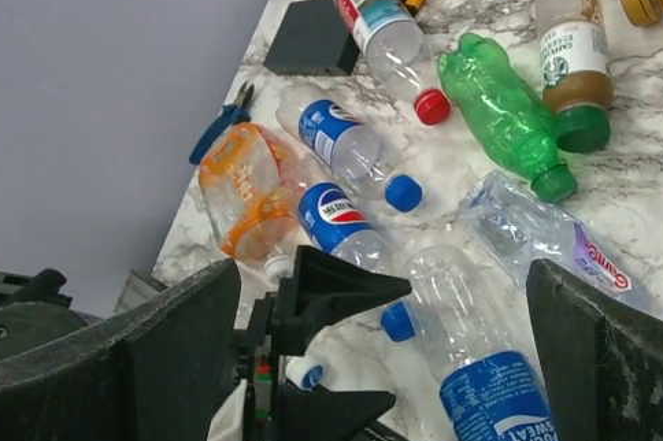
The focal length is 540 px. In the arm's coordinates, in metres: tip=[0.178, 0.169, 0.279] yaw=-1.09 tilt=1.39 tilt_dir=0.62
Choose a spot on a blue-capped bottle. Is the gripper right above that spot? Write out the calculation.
Blue-capped bottle: at (493, 397)
Going straight down, the gripper lands at: (648, 384)
Offset right in the picture ~ -0.079 m
Offset up in the picture ~ -0.007 m
Picture right, in the arm's axes = (cos(yaw), sin(yaw)) = (cos(-1.09), sin(-1.09)) = (0.462, -0.887)
Picture up, in the arm's axes = (-sin(yaw), cos(yaw)) = (0.887, 0.462)
Move = offset right * picture right + offset up * picture up = -0.079 * (0.462, -0.887) + (-0.007) * (0.887, 0.462) = (-0.043, 0.067) m
New position = tip + move = (0.178, 0.169) + (-0.043, 0.067) = (0.135, 0.236) m
Distance to move = sqrt((-0.043)**2 + 0.067**2) = 0.080 m
Lined up (within 0.02 m)? 0.080 >= 0.02, so no
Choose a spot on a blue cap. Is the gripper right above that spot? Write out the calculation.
Blue cap: at (404, 192)
Going straight down, the gripper lands at: (648, 384)
Offset right in the picture ~ -0.158 m
Offset up in the picture ~ 0.173 m
Picture right, in the arm's axes = (cos(yaw), sin(yaw)) = (cos(-1.09), sin(-1.09)) = (0.462, -0.887)
Picture up, in the arm's axes = (-sin(yaw), cos(yaw)) = (0.887, 0.462)
Move = offset right * picture right + offset up * picture up = -0.158 * (0.462, -0.887) + 0.173 * (0.887, 0.462) = (0.080, 0.220) m
New position = tip + move = (0.178, 0.169) + (0.080, 0.220) = (0.258, 0.389) m
Distance to move = sqrt(0.080**2 + 0.220**2) = 0.234 m
Lined up (within 0.02 m)? 0.234 >= 0.02, so no
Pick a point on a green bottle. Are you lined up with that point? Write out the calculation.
Green bottle: at (508, 119)
Going straight down, the gripper lands at: (648, 384)
Offset right in the picture ~ -0.048 m
Offset up in the picture ~ 0.193 m
Picture right, in the arm's axes = (cos(yaw), sin(yaw)) = (cos(-1.09), sin(-1.09)) = (0.462, -0.887)
Picture up, in the arm's axes = (-sin(yaw), cos(yaw)) = (0.887, 0.462)
Move = offset right * picture right + offset up * picture up = -0.048 * (0.462, -0.887) + 0.193 * (0.887, 0.462) = (0.149, 0.132) m
New position = tip + move = (0.178, 0.169) + (0.149, 0.132) = (0.327, 0.301) m
Distance to move = sqrt(0.149**2 + 0.132**2) = 0.199 m
Lined up (within 0.02 m)? 0.199 >= 0.02, so no
